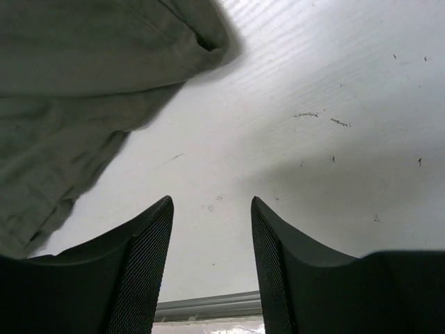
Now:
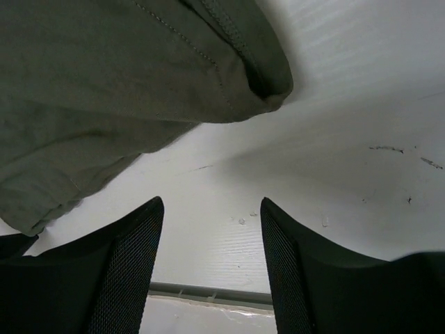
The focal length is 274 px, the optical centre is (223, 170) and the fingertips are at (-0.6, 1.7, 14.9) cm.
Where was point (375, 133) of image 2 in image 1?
[295, 103]
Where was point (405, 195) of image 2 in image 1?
[329, 155]
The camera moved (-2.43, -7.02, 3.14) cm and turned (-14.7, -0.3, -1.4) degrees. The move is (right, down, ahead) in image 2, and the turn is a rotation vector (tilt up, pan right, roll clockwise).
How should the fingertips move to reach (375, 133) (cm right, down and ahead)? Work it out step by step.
Match in image 1: (295, 103)
Lens distortion: small
Corrected for the turn = (295, 103) rotated by (14.7, 0.3, 1.4) degrees = (307, 24)
Parallax in y = 24 − 133 = -109 px
Pixels from centre = 24 − 170 = -146 px
Depth = (focal length × move down − pixels from centre × move ahead) / parallax = (274 × (-7.02) − (-146) × 3.14) / (-109) = (-1923.48 − (-458.44)) / (-109) = -1465.04 / (-109) = 13.4 cm
Right of the camera = (x − centre x) × depth / focal length = (375 − 223) × 13.4 / 274 = 7.4 cm
Down from the camera = (y − centre y) × depth / focal length = (133 − 170) × 13.4 / 274 = -1.8 cm
From the fingertips = (right, down, depth) − fingertips = (7.4, -1.8, 13.4) − (-0.6, 1.7, 14.9) = (8.0, -3.5, -1.5) cm
If I closed now, would that point be between the fingertips? no
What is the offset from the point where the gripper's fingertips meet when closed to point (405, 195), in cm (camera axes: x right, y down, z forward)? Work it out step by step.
Match in image 1: (329, 155)
Lens distortion: small
Corrected for the turn = (329, 155) rotated by (14.7, 0.3, 1.4) degrees = (337, 85)
Parallax in y = 85 − 195 = -110 px
Pixels from centre = 85 − 170 = -85 px
Depth = (focal length × move down − pixels from centre × move ahead) / parallax = (274 × (-7.02) − (-85) × 3.14) / (-110) = (-1923.48 − (-266.9)) / (-110) = -1656.58 / (-110) = 15.1 cm
Right of the camera = (x − centre x) × depth / focal length = (405 − 223) × 15.1 / 274 = 10.0 cm
Down from the camera = (y − centre y) × depth / focal length = (195 − 170) × 15.1 / 274 = 1.4 cm
From the fingertips = (right, down, depth) − fingertips = (10.0, 1.4, 15.1) − (-0.6, 1.7, 14.9) = (10.6, -0.3, 0.2) cm
If I closed now, would that point be between the fingertips? no
